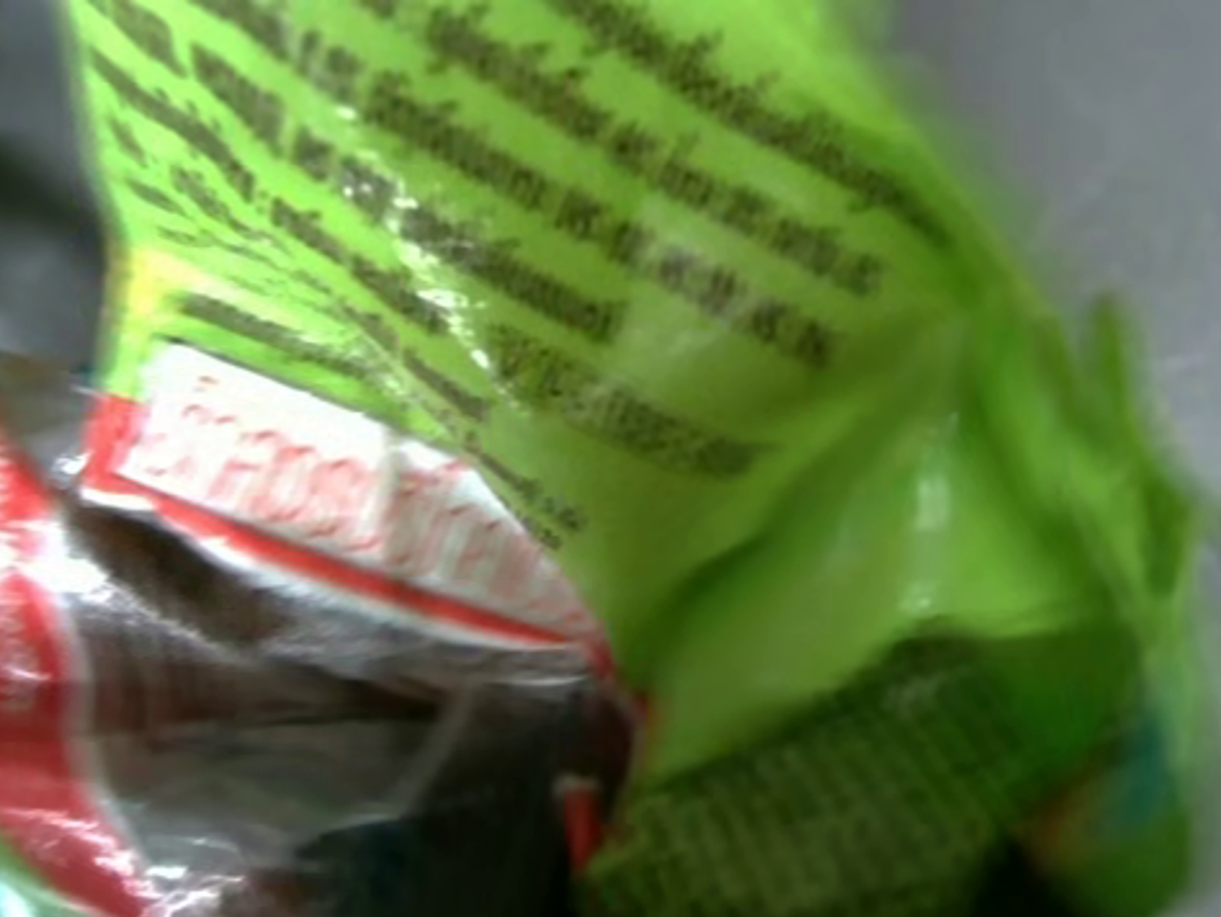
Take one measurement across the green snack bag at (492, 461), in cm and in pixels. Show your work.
Real size ≈ 15.1 cm
Edge pixels: (90, 465), (1166, 456)
Size in the image = sqrt((1166 - 90)^2 + (465 - 456)^2) = 1076 px
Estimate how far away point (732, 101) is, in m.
0.096
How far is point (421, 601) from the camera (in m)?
0.115
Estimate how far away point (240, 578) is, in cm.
11.9
